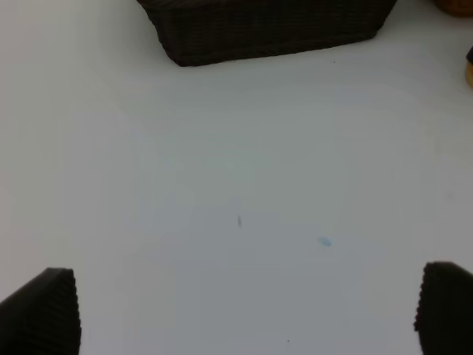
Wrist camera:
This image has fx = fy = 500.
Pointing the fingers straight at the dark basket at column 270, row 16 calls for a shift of 3.6 cm to the right and 1.1 cm up.
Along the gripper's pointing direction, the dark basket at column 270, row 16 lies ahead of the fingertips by 41.4 cm.
